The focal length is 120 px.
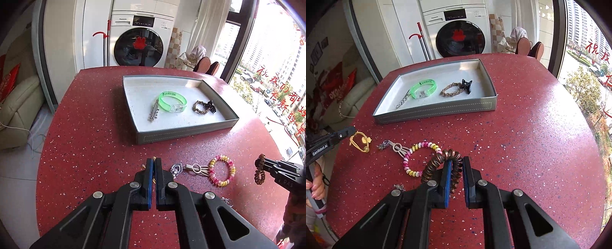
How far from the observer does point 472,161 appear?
176 millimetres

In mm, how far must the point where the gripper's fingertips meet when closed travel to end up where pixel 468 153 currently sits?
59

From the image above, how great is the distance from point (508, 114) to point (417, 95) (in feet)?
0.729

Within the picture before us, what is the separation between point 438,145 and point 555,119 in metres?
0.254

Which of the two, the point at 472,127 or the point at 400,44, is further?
the point at 400,44

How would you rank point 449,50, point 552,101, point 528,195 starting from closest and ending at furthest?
point 528,195, point 552,101, point 449,50

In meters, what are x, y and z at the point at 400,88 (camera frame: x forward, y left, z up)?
(0.358, 0.192, 0.149)

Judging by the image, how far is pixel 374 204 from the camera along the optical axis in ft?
0.485

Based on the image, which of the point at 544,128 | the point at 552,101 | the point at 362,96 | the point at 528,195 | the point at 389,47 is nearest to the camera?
the point at 528,195

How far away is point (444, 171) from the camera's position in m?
0.088

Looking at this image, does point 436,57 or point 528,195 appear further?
point 436,57

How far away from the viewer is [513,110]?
0.726 feet

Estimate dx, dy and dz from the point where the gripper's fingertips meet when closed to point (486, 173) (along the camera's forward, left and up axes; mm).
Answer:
(32, -44, -26)

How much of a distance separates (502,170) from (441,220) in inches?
4.60

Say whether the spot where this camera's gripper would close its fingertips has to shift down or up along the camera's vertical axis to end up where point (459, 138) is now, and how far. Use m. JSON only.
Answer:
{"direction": "up", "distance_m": 0.022}

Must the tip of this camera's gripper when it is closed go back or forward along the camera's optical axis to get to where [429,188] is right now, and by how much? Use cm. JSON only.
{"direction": "back", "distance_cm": 6.2}

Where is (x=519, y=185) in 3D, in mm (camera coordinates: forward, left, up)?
(139, -92, -79)

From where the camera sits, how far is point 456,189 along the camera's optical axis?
0.154 metres

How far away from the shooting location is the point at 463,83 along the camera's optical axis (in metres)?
0.261

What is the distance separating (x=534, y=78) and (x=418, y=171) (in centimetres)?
40.0

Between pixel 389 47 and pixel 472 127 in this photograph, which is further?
pixel 389 47

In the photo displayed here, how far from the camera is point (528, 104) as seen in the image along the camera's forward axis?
225mm

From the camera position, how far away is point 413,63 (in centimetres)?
114.0

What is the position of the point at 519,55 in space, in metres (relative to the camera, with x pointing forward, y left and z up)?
(0.396, -0.288, 0.341)

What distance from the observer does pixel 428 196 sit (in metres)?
0.061

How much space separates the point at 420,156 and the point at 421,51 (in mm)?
1253

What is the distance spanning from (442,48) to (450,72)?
0.914 meters
